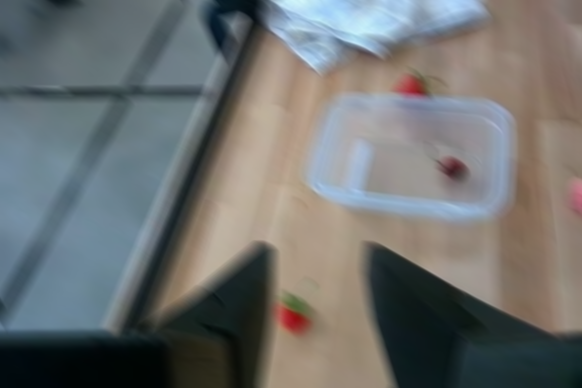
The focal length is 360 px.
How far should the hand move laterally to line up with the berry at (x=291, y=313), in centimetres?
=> 1.3 centimeters to the left.
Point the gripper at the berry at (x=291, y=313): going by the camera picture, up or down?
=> Needs to go down.
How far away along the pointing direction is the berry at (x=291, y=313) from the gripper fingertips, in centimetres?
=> Approximately 16.6 centimeters.
